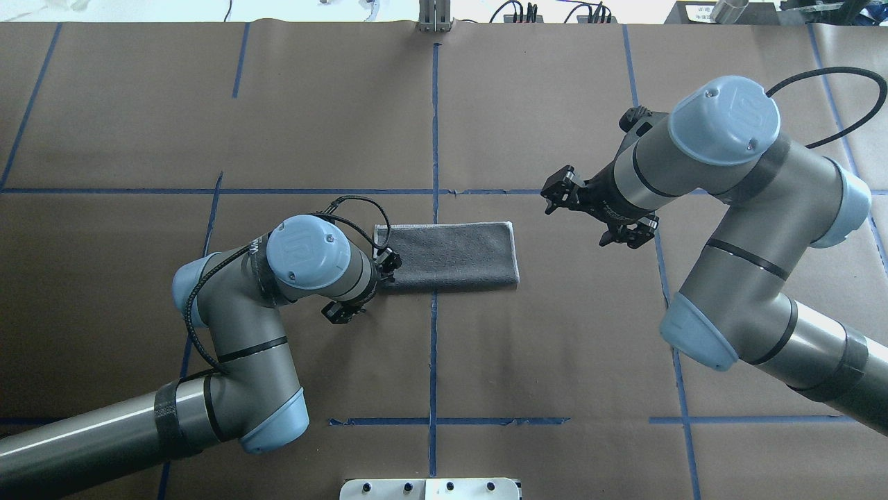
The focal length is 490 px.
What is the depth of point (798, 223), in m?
0.429
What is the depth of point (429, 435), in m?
0.751
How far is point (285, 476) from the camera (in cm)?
72.9
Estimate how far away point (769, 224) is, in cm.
43.4
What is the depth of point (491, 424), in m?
0.759
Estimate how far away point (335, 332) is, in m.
0.803
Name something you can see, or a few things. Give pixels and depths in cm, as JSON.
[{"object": "aluminium frame post", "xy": [434, 15], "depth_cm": 99.2}, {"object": "metal cup", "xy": [725, 12], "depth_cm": 107.8}]
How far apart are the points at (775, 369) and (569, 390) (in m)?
0.354
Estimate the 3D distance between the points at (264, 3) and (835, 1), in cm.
138.3
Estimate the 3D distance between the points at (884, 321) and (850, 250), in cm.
13.0
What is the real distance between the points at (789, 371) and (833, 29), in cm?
96.8
